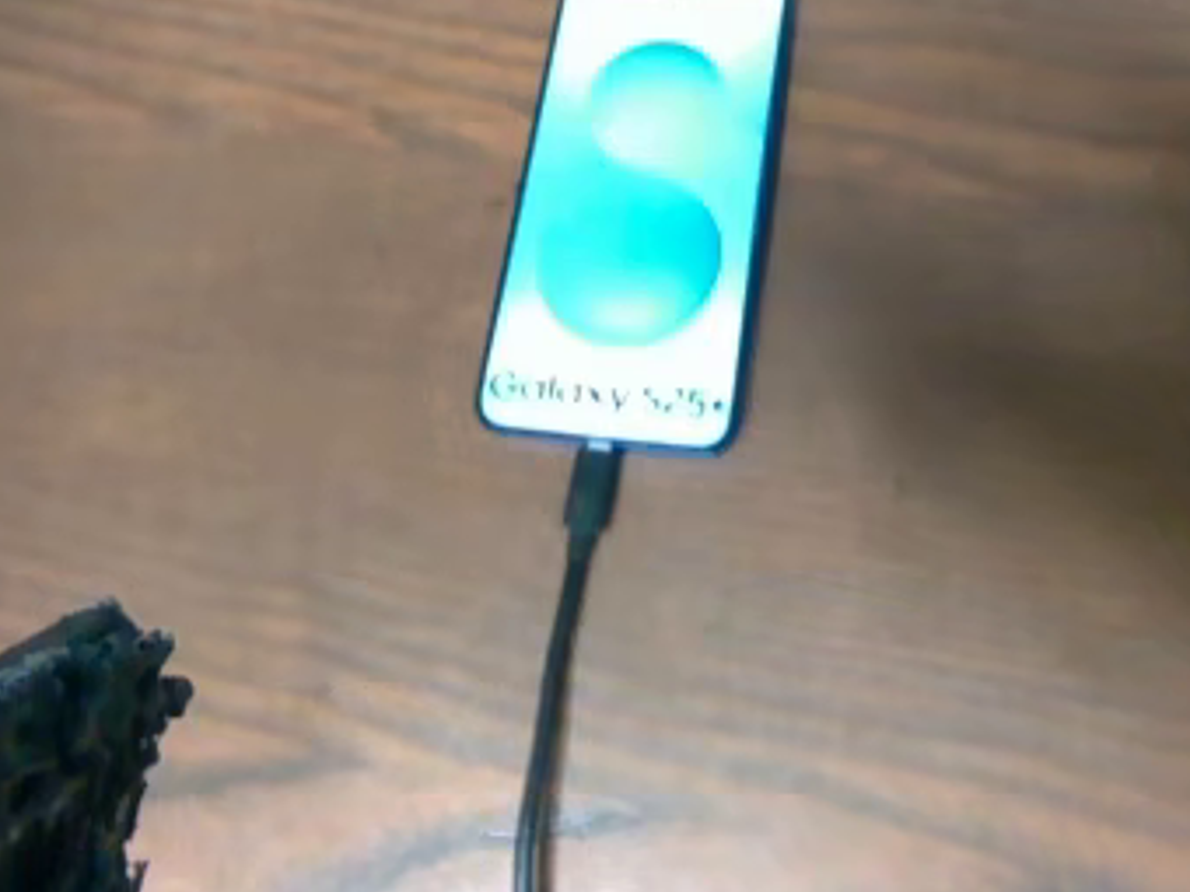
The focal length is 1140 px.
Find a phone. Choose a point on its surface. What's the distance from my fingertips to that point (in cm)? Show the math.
Where the fingertips would meet: pixel (690, 717), depth ≈ 9.5 cm
Phone: pixel (645, 194), depth ≈ 33.7 cm
Forward = object depth − fingertip depth = 33.7 − 9.5 = 24.2 cm
Right of the fingertips ≈ -1.4 cm
Down from the fingertips ≈ -6.6 cm
Straight-line distance = √(forward² + right² + down²) = √(24.2² + (-1.4)² + (-6.6)²) = 25.1 cm
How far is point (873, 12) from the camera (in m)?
0.362
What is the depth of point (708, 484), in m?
0.312
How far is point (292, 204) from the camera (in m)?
0.362
